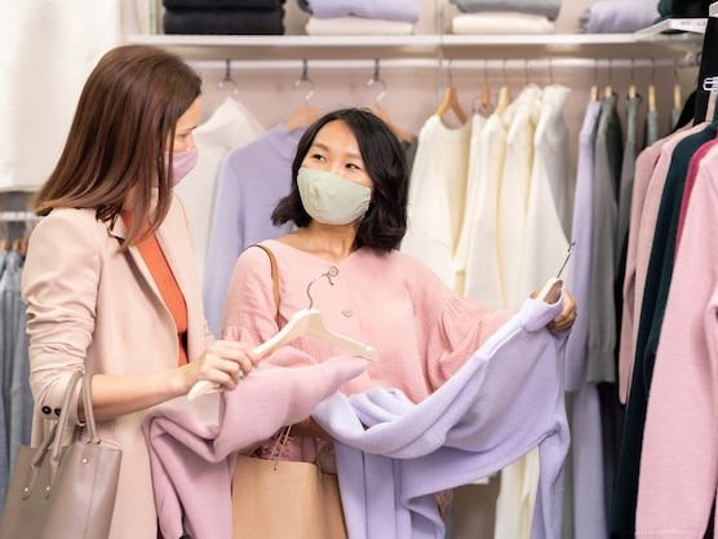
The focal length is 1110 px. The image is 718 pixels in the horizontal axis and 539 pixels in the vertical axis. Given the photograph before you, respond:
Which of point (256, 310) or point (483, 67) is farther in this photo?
point (483, 67)

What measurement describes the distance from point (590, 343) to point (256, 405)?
1.52 m

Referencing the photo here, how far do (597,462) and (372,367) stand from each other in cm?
134

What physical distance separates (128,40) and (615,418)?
1.98m

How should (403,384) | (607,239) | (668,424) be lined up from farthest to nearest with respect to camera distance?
(607,239)
(403,384)
(668,424)

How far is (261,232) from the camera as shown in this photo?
3.52 m

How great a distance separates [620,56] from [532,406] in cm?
198

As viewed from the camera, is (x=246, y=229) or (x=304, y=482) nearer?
(x=304, y=482)

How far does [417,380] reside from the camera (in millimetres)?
2393

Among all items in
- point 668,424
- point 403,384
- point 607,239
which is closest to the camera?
point 668,424

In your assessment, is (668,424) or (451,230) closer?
(668,424)

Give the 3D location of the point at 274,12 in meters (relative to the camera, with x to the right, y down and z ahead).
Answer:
(-0.28, -0.84, 3.62)

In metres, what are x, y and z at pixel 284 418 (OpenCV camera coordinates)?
(-0.14, 0.28, 2.06)

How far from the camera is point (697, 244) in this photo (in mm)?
1968

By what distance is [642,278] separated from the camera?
265cm

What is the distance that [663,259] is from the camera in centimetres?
228

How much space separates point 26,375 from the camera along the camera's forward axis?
3376 millimetres

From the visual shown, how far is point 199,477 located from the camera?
207 centimetres

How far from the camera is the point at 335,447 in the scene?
227 cm

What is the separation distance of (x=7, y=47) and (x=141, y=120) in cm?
172

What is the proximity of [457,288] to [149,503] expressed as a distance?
167cm

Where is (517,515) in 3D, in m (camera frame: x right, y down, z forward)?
(0.49, 0.77, 3.48)

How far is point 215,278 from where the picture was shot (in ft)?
11.4
